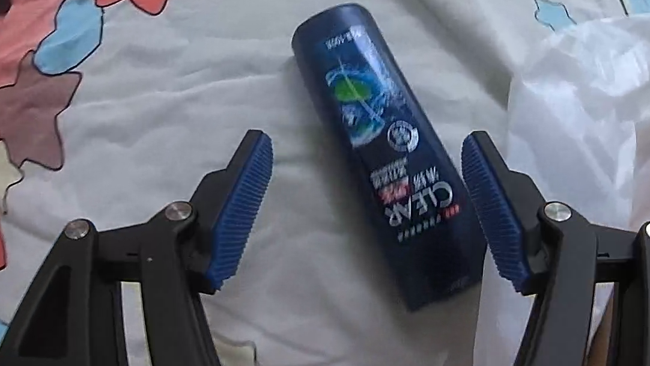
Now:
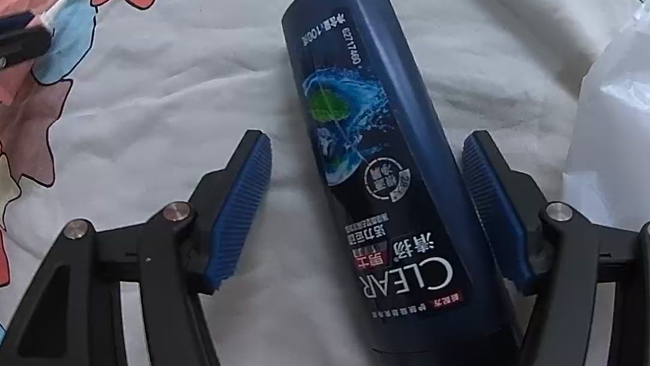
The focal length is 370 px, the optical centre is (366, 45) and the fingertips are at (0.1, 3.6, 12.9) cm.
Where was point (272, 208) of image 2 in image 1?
[281, 180]
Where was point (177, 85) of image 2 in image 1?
[192, 82]
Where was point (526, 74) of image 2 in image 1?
[466, 84]
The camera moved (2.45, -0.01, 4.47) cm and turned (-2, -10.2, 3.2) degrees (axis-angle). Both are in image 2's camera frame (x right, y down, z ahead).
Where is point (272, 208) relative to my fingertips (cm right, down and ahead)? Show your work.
In image 1: (281, 180)
Lens distortion: large, but it has little effect on this depth
Without the rotation = (281, 180) rotated by (2, 10.2, -3.2) degrees = (356, 165)
Parallax in x = 356 - 272 = 84 px
Pixels from centre = 356 - 366 = -10 px
Depth = (focal length * move right - pixels from centre * move ahead) / parallax = (370 * 2.45 - (-10) * 4.47) / 84 = (906.5 - (-44.7)) / 84 = 951.2 / 84 = 11.3 cm
Right of the camera ≈ -3.2 cm
Down from the camera ≈ 5.5 cm
Offset = (right, down, depth) - fingertips = (-3.2, 5.5, 11.3) - (0.1, 3.6, 12.9) = (-3.3, 1.9, -1.6) cm
Would the fingertips close on that exact spot? maybe
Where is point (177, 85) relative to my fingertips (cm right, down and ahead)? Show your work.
In image 1: (192, 82)
Lens distortion: large, but it has little effect on this depth
Without the rotation = (192, 82) rotated by (2, 10.2, -3.2) degrees = (269, 74)
Parallax in x = 269 - 177 = 92 px
Pixels from centre = 269 - 366 = -97 px
Depth = (focal length * move right - pixels from centre * move ahead) / parallax = (370 * 2.45 - (-97) * 4.47) / 92 = (906.5 - (-433.59)) / 92 = 1340.09 / 92 = 14.6 cm
Right of the camera ≈ -8.3 cm
Down from the camera ≈ 1.7 cm
Offset = (right, down, depth) - fingertips = (-8.3, 1.7, 14.6) - (0.1, 3.6, 12.9) = (-8.4, -1.9, 1.7) cm
Would the fingertips close on that exact spot? no
